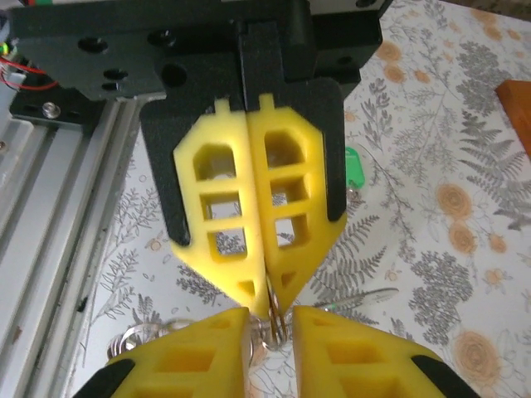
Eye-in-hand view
distance from fingertips to the bright green tag at (354, 172)	251 millimetres.
